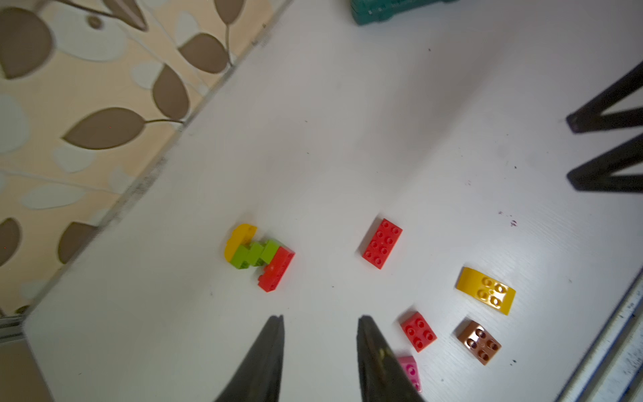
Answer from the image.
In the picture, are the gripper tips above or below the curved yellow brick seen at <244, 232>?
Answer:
below
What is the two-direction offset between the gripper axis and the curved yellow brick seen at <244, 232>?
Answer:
left: 122 mm, down: 118 mm
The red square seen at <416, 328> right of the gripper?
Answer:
yep
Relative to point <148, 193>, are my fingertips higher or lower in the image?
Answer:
lower
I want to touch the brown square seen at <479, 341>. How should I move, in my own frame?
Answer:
right: 199 mm, down: 185 mm, forward: 113 mm
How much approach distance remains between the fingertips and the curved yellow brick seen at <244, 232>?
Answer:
239 mm
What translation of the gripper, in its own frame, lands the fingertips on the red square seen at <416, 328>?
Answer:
right: 126 mm, down: 185 mm, forward: 129 mm
